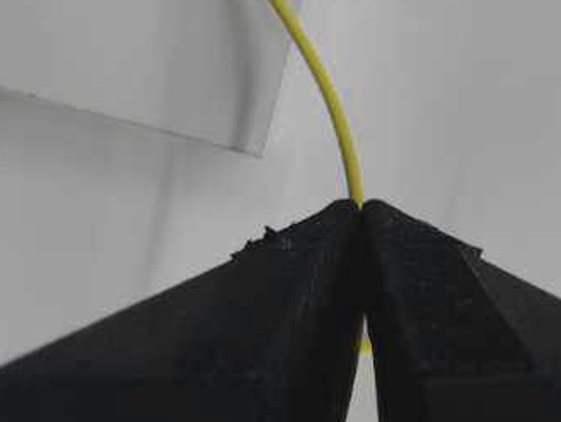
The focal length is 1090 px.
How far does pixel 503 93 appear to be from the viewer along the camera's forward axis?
21.8 centimetres

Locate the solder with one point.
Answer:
(318, 67)

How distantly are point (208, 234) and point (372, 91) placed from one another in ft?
0.143

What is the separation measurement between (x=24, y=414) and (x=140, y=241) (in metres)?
0.146

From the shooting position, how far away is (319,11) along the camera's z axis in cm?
21.3

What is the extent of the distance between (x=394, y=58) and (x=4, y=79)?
0.075 m

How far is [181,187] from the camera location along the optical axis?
0.217 meters

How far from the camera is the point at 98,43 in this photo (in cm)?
19.3

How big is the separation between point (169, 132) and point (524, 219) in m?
0.077

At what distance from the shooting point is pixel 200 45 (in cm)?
19.4

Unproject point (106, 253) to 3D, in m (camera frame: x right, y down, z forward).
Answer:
(-0.035, 0.008, 0.219)

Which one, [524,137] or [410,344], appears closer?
[410,344]

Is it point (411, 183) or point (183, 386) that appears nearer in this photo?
point (183, 386)

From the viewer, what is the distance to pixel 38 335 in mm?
223

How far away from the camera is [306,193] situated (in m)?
0.220

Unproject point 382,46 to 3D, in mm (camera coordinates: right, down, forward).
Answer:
(20, -33, 215)

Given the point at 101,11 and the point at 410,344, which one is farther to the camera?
the point at 101,11

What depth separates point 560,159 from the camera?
0.726ft
